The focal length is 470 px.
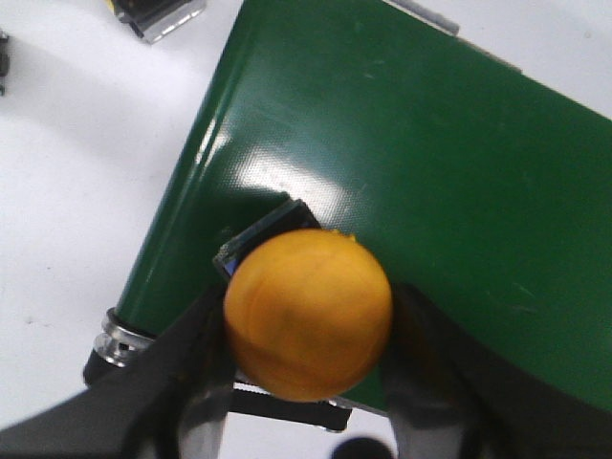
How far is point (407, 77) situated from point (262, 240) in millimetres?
89

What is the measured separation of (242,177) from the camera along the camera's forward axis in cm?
17.5

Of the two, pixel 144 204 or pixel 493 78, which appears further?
pixel 144 204

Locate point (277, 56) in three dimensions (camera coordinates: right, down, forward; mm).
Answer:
(-11, -56, 173)

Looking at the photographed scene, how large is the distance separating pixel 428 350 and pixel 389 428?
0.699 feet

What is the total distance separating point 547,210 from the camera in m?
0.199

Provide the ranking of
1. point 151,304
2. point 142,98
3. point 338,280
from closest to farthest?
point 338,280 < point 151,304 < point 142,98

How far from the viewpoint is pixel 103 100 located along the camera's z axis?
0.228 meters

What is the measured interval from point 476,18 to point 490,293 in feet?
0.503

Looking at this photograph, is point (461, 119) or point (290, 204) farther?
point (461, 119)

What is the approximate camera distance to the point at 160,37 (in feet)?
0.747

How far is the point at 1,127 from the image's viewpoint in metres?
0.221

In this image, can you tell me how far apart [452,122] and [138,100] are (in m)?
0.148

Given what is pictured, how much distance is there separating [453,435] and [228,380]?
56 millimetres

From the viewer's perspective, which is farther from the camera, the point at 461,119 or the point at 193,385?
the point at 461,119

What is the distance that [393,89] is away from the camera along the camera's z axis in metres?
0.182

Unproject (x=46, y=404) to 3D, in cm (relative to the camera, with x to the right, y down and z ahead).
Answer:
(-13.1, 9.9, 23.7)

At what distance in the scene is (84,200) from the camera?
23.1cm

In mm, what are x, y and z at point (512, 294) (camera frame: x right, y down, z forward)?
(87, 36, 199)

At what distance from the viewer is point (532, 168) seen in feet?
0.641

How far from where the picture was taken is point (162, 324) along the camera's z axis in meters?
0.173

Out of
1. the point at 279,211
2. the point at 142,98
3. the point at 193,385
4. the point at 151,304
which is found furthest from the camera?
the point at 142,98

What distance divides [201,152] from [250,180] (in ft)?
0.067
